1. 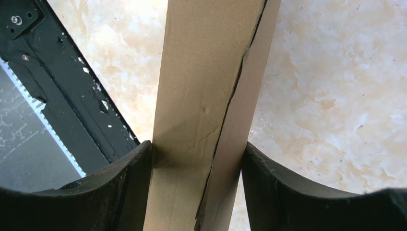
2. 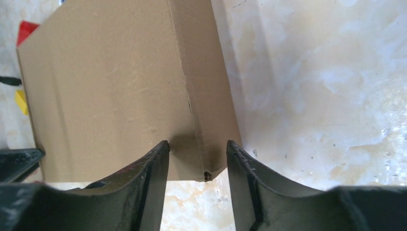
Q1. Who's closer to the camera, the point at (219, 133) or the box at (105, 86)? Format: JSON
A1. {"value": "point at (219, 133)"}

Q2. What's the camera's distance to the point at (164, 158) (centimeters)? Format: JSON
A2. {"value_cm": 12.4}

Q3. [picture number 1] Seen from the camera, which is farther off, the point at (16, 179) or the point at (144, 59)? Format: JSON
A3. {"value": "point at (16, 179)"}

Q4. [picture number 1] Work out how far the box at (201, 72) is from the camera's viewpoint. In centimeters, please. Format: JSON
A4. {"value_cm": 11.6}

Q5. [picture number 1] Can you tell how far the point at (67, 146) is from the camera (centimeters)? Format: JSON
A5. {"value_cm": 35.6}

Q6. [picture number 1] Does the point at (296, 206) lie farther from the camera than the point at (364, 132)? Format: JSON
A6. {"value": false}

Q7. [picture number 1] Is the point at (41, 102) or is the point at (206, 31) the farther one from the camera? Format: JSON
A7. {"value": "point at (41, 102)"}

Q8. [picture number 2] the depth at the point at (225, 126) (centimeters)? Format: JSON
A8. {"value_cm": 16.6}

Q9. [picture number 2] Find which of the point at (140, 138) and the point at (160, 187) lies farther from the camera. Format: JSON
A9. {"value": "point at (140, 138)"}

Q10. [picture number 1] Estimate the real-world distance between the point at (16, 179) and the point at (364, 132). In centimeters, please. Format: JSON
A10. {"value_cm": 59.7}

